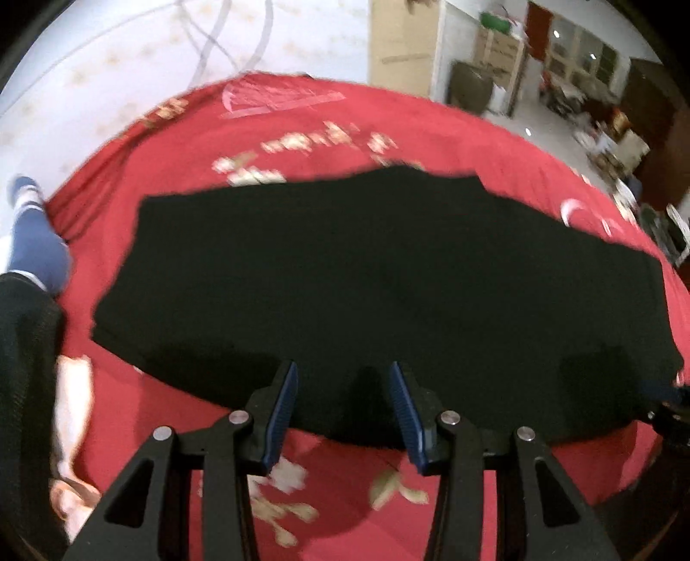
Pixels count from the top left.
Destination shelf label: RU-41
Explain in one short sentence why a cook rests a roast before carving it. Resting helps the meat hold on to its juices when it is cut.
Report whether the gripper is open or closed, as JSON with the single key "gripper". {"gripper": "open"}
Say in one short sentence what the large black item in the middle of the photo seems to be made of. It seems to be made of soft fabric.
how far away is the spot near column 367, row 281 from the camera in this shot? Around 16.7 cm.
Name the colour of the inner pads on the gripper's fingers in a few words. Blue
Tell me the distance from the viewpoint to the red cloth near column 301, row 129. 27.2 cm, roughly.
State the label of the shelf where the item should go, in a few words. RU-41
